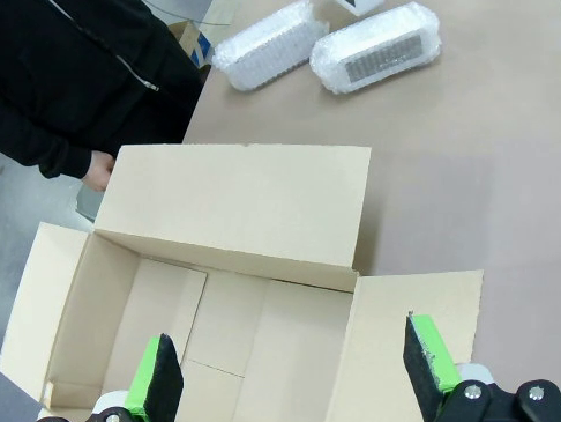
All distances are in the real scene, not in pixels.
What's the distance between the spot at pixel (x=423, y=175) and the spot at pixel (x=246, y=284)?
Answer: ~25 cm
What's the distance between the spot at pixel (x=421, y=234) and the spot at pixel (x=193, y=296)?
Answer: ~30 cm
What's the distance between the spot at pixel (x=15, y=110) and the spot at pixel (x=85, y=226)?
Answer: ~158 cm
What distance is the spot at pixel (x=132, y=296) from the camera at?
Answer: ~57 cm
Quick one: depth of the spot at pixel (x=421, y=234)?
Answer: ~46 cm
